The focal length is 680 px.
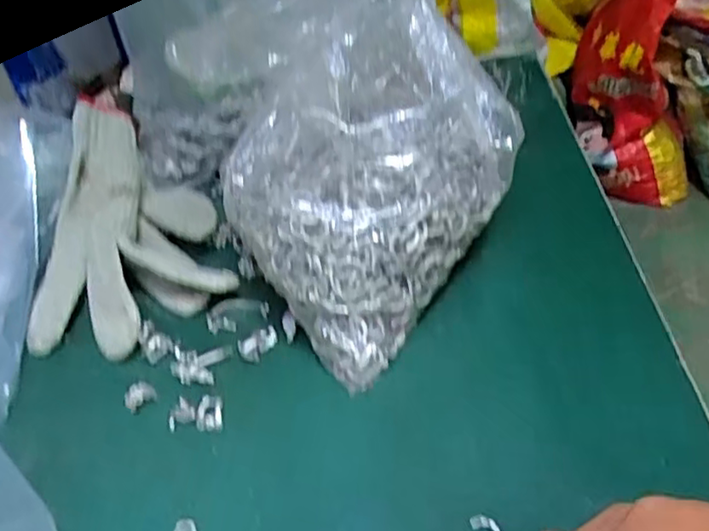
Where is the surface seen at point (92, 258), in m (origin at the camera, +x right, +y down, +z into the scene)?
(-0.158, -0.004, 0.407)

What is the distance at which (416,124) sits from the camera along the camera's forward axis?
386 mm

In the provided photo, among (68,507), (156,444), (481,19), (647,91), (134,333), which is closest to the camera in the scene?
(68,507)

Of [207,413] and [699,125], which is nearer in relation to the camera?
[207,413]

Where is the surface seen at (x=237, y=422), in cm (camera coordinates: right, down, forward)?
(-5.9, 7.9, 34.2)

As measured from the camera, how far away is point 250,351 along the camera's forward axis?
374 mm

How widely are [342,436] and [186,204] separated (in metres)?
0.201

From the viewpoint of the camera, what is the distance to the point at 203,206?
444 millimetres

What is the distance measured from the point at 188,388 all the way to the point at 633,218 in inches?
57.50

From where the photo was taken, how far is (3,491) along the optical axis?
0.318 m

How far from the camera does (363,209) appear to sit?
33.8 cm

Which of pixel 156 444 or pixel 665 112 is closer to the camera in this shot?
pixel 156 444

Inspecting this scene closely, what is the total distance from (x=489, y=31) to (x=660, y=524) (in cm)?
131.5

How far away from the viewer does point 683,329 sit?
1.374 metres

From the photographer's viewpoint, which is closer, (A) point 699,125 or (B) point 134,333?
(B) point 134,333

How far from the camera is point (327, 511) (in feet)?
0.994

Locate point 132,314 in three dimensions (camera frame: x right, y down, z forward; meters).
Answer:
(-0.127, 0.028, 0.386)

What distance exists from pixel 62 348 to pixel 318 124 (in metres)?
0.201

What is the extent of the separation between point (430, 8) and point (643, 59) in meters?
1.253

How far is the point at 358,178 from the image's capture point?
1.113ft

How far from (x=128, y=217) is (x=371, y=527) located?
23.9 centimetres

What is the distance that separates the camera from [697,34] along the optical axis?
144.7cm

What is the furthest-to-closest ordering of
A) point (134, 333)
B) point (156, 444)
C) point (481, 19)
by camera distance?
point (481, 19), point (134, 333), point (156, 444)
